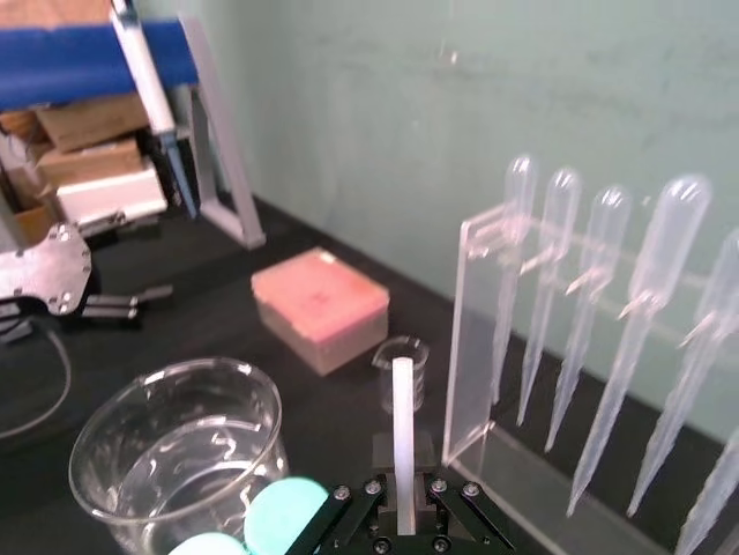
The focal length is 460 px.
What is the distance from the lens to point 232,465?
258 millimetres

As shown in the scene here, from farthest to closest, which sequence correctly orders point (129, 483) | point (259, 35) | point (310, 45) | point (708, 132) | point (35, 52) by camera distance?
point (259, 35), point (310, 45), point (708, 132), point (35, 52), point (129, 483)

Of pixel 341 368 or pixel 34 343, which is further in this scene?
pixel 34 343

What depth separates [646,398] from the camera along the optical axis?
2.069ft

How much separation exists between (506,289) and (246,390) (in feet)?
0.508

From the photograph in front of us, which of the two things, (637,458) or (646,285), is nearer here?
(646,285)

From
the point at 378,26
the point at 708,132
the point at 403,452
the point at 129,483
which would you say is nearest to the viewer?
the point at 403,452

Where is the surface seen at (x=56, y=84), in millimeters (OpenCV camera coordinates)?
(-319, -201, 452)

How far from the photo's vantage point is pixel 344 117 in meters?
0.943

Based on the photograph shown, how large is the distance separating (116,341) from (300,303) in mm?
204

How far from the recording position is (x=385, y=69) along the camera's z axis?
0.803m

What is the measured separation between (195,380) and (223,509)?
0.294 feet

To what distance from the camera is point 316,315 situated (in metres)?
0.399

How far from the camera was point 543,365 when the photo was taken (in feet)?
1.338

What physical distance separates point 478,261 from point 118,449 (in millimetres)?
210

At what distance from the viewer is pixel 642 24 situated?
48.7cm

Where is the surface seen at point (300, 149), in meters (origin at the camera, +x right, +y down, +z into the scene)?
(-0.182, -0.335, 1.127)

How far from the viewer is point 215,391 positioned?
26.1 cm

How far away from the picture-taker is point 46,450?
0.349 meters

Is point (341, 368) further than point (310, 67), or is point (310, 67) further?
point (310, 67)

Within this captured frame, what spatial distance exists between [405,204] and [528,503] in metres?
0.681

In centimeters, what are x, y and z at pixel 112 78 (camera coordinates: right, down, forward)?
(-27.9, -22.1, 48.1)

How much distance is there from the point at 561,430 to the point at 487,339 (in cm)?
13.0
